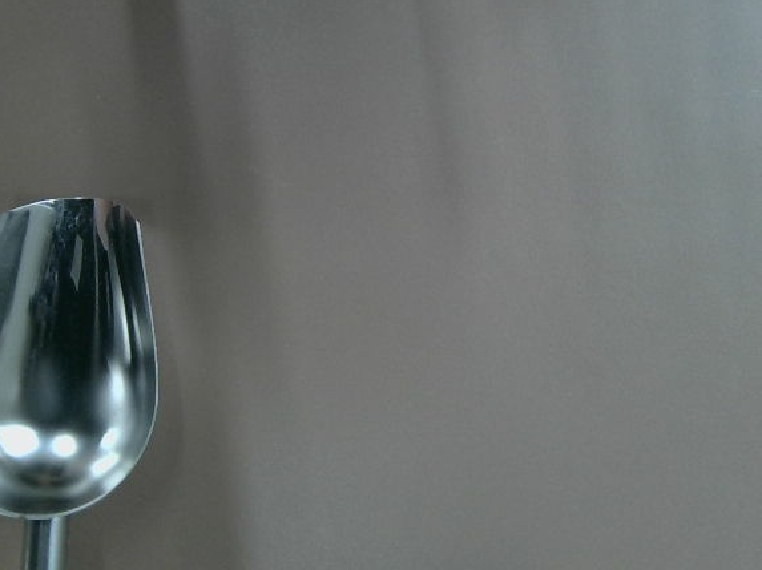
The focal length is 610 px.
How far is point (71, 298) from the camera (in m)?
0.280
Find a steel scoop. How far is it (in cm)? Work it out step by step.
Location: (48, 397)
Edge pixels: (19, 516), (98, 199)
Apparent span = sqrt((98 - 19)**2 + (516 - 199)**2) = 327 px
Physical span ~ 14.6 cm
Distance = focal length * physical span / apparent span = 610 * 14.6 / 327 = 27.2 cm
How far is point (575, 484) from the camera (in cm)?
32.1
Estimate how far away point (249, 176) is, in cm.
31.7
